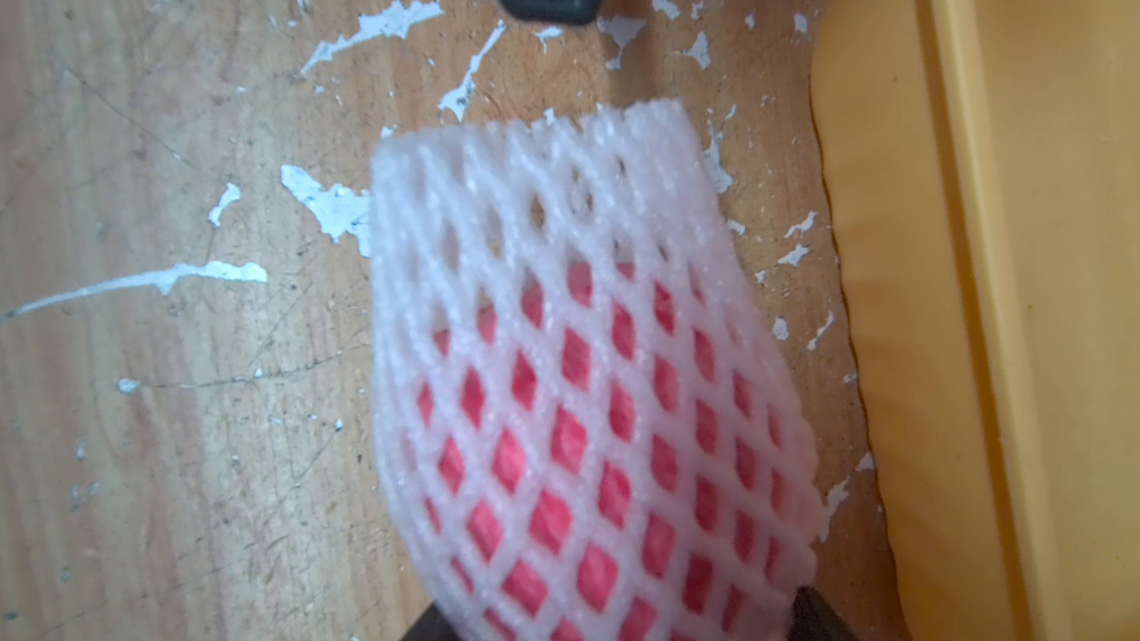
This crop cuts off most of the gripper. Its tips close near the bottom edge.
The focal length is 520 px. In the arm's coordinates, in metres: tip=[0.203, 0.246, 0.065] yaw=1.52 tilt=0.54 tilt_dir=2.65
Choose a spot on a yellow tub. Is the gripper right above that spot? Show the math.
Yellow tub: pixel (1096, 60)
Spot straight below the gripper: (631, 618)
Offset right in the image ≈ 0.182 m
Offset up in the image ≈ 0.143 m
Image right, in the arm's axes = (cos(yaw), sin(yaw)) = (cos(1.52), sin(1.52)) = (0.051, 0.999)
Image up, in the arm's axes = (-sin(yaw), cos(yaw)) = (-0.999, 0.051)
Move = offset right × image right + offset up × image up = 0.182 × (0.051, 0.999) + 0.143 × (-0.999, 0.051) = (-0.134, 0.189) m
Goal = tip + move = (0.203, 0.246) + (-0.134, 0.189) = (0.069, 0.435) m
Distance to move = √((-0.134)² + 0.189²) = 0.232 m
Lined up (within 0.02 m)? 0.232 ≥ 0.02, so no
